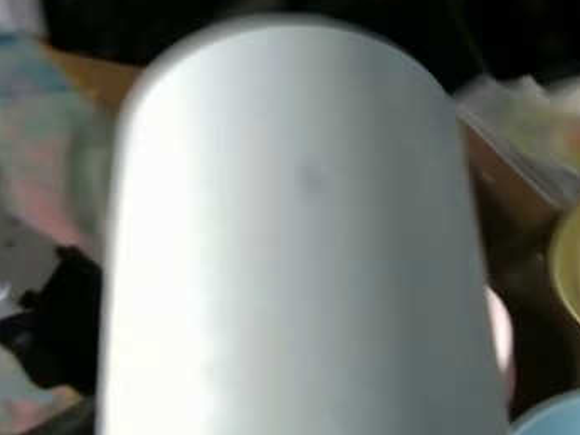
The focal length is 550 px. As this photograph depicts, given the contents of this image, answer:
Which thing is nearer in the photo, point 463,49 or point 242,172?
point 242,172

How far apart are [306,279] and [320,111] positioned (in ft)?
0.095

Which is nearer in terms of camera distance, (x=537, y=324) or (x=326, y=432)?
(x=326, y=432)

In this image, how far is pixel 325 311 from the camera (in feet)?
0.233

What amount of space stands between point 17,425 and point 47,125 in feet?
1.855

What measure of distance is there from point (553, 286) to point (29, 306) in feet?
1.226

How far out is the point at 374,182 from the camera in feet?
0.274

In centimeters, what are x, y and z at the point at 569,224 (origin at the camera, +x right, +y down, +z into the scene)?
(20.3, 0.4, 37.4)

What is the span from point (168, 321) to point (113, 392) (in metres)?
0.015

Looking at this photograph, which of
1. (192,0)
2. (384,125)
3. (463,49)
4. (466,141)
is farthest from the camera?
(466,141)

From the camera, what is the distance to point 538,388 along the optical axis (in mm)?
312

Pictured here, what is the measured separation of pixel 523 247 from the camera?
0.396 m

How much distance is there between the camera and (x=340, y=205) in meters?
0.079

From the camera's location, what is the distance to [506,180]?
46.3 cm

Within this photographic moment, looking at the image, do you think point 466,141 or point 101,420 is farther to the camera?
point 466,141

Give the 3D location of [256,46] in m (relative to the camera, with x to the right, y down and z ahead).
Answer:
(-0.005, -0.029, 0.095)

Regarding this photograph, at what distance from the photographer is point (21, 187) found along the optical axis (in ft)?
3.224

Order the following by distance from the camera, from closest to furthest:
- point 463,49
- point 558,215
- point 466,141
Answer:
point 463,49, point 558,215, point 466,141

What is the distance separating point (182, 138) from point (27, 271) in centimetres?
37.7

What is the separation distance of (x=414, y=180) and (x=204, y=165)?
0.109 ft

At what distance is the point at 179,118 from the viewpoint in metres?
0.092

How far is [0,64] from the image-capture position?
0.943 m

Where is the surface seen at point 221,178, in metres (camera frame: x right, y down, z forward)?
(-0.010, -0.006, 0.083)
